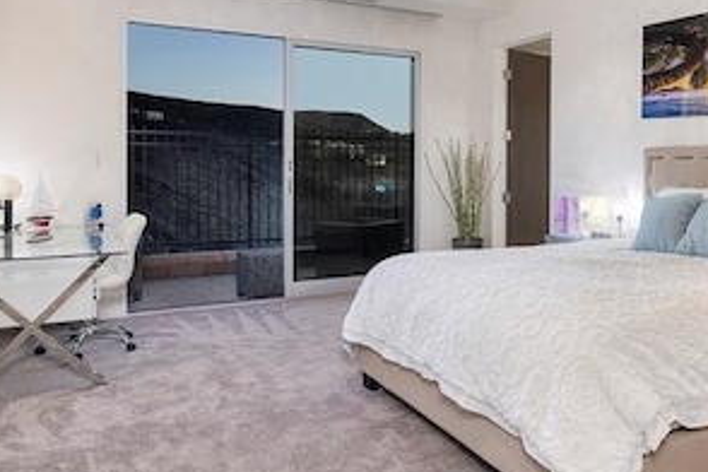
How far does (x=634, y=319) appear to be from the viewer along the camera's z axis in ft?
6.75

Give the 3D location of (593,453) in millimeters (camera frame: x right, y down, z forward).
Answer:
(711, 633, 1859)

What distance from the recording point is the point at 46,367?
4.19m

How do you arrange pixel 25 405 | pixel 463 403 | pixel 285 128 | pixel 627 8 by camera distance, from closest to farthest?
pixel 463 403 < pixel 25 405 < pixel 627 8 < pixel 285 128

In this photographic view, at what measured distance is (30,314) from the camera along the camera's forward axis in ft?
14.5

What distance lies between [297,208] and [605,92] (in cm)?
292

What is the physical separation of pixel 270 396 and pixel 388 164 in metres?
3.43

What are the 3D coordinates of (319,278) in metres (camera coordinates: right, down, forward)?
(-0.28, 0.37, 6.18)

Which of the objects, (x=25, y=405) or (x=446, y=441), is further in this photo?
(x=25, y=405)

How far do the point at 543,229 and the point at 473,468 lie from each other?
451 centimetres

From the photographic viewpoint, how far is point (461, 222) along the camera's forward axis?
21.1 ft

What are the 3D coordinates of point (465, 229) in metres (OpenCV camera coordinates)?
(1.17, -0.07, 6.43)

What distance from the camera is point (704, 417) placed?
200 cm

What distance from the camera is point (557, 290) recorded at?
7.96 feet

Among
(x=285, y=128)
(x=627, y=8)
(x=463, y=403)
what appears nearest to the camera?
(x=463, y=403)

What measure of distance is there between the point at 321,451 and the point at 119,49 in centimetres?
377

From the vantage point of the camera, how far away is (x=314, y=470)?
269 cm

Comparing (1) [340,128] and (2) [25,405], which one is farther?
(1) [340,128]

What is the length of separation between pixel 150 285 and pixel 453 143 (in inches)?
131

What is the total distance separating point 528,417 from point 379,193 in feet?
15.0

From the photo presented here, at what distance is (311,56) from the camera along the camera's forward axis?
593cm

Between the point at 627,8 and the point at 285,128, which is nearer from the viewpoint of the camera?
the point at 627,8

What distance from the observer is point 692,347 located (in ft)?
6.62
